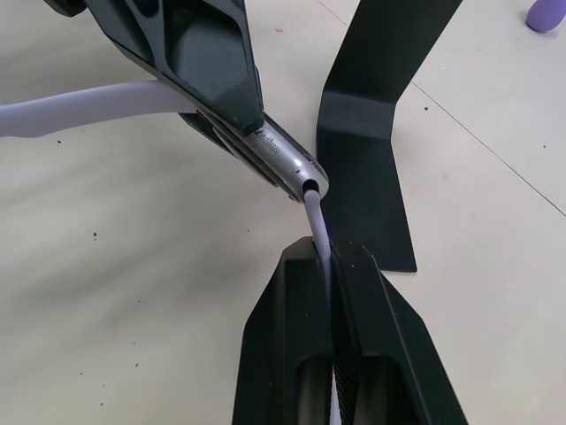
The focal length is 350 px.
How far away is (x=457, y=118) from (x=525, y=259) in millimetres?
122

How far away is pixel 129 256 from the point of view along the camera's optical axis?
15.9 cm

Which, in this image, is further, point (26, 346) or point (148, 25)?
point (26, 346)

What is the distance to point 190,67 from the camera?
72 mm

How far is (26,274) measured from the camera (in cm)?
14.5

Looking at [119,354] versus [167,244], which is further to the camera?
[167,244]

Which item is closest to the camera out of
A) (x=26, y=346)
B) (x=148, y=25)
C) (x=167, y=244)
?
(x=148, y=25)

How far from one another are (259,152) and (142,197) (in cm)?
11.3

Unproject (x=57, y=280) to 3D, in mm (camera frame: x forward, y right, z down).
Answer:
(147, -96, 30)

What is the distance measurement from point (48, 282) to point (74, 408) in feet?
0.17

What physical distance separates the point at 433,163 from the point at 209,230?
16.4 centimetres

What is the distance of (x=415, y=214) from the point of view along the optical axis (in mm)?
215

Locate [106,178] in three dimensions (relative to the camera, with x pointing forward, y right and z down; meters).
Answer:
(0.177, -0.090, -0.016)

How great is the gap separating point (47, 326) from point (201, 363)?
0.207ft

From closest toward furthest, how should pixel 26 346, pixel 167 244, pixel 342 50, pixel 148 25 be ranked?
pixel 148 25 → pixel 26 346 → pixel 167 244 → pixel 342 50

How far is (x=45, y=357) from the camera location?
0.432 feet

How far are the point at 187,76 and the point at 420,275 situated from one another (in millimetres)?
166

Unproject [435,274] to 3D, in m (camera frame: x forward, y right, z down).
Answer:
(0.194, 0.086, 0.037)

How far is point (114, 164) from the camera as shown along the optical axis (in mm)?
182

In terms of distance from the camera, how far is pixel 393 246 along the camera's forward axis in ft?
0.63

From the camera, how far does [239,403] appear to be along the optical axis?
0.06 m

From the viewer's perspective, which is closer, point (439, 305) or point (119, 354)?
point (119, 354)

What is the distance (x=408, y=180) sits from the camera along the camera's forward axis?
0.23 metres
